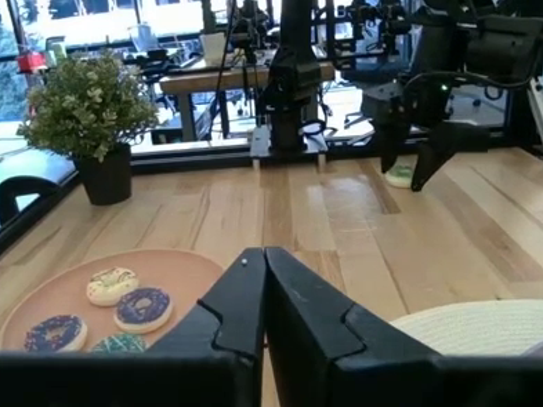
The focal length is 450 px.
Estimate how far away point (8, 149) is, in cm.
386.7
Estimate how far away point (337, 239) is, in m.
0.504
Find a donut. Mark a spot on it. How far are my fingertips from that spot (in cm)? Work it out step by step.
Where the fingertips would meet: pixel (267, 270), depth ≈ 11.0 cm
Donut: pixel (144, 311), depth ≈ 39.8 cm
Forward = object depth − fingertip depth = 39.8 − 11.0 = 28.8 cm
Right of the fingertips ≈ -8.3 cm
Down from the fingertips ≈ 8.7 cm
Distance = √(forward² + right² + down²) = √(28.8² + (-8.3)² + 8.7²) = 31.2 cm
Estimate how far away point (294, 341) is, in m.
0.076
